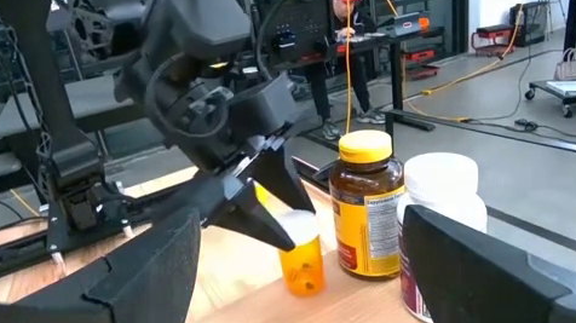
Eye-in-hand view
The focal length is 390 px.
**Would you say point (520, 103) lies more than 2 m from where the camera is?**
Yep.

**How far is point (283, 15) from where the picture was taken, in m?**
2.262

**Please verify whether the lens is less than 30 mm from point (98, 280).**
Nope.

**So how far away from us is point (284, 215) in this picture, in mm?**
367

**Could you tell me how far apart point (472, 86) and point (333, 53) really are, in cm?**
194.8

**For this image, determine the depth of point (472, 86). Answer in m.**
3.754

